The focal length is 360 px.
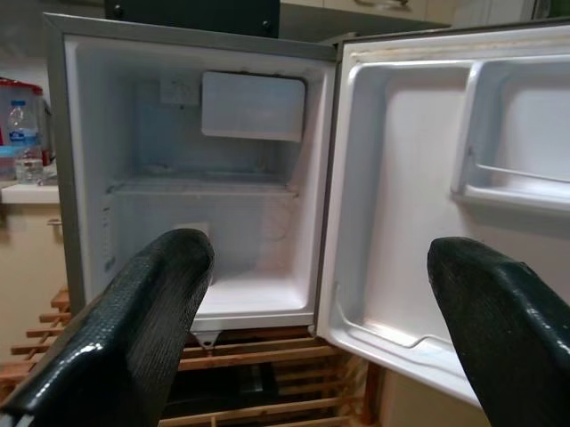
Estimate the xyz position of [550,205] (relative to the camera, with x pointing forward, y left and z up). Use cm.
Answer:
(33.2, -24.2, 0.7)

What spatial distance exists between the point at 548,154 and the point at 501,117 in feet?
0.186

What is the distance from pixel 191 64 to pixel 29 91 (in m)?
0.745

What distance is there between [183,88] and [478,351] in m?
0.643

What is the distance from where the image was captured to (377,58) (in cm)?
42.6

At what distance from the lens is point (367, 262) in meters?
0.516

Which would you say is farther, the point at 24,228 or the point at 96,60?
the point at 24,228

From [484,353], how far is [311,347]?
1.785 feet

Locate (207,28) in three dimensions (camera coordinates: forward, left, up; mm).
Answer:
(510, 114, 260)

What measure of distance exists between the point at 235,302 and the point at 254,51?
1.282 feet

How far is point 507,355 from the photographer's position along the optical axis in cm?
6.8

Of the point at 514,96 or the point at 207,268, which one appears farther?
the point at 514,96

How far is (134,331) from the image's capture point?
0.201 feet

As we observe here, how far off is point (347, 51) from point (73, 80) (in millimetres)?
328

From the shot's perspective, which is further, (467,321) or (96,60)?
(96,60)

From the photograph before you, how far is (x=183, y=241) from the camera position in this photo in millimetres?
86

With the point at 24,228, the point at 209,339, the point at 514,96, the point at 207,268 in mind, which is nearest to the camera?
the point at 207,268

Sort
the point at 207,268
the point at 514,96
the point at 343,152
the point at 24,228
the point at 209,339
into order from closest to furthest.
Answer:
the point at 207,268 < the point at 514,96 < the point at 343,152 < the point at 209,339 < the point at 24,228

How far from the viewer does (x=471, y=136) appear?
1.204 ft

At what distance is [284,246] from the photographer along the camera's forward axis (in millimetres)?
707

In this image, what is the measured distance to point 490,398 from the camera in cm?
7.5

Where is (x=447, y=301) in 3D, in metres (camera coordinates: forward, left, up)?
(0.092, -0.041, -0.023)

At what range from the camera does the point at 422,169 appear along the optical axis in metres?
0.422
